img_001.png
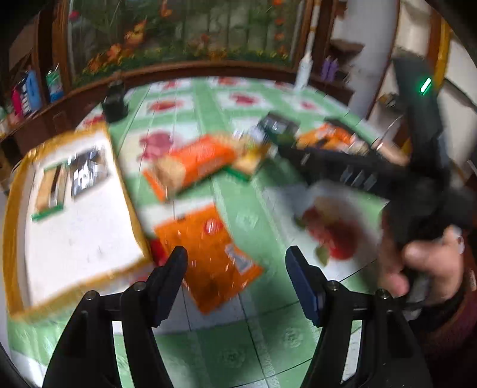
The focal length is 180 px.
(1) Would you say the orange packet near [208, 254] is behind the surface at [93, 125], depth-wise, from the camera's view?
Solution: No.
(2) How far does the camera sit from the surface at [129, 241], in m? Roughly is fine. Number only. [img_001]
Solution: 0.16
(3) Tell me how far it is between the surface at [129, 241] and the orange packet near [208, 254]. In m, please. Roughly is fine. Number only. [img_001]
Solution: 0.08
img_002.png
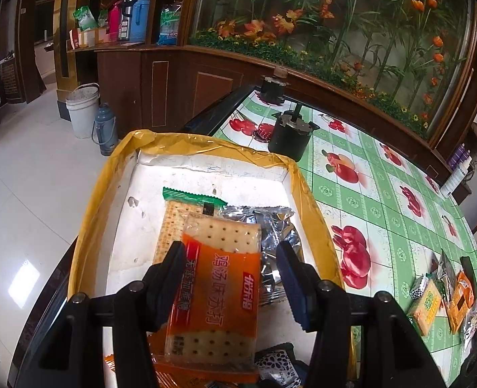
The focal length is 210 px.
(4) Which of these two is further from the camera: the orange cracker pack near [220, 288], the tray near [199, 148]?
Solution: tray
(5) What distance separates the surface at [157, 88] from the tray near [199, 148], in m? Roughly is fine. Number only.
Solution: 1.22
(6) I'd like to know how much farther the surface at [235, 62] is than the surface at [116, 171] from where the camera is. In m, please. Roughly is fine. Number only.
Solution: 0.85
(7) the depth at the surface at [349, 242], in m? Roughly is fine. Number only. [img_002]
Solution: 0.23
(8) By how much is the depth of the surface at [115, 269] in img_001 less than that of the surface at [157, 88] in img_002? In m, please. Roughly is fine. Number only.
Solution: 1.00
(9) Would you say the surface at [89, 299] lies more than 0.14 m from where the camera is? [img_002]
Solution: No.
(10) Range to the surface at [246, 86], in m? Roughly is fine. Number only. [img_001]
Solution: 0.53
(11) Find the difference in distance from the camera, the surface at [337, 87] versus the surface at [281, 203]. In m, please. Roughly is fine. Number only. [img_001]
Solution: 0.99
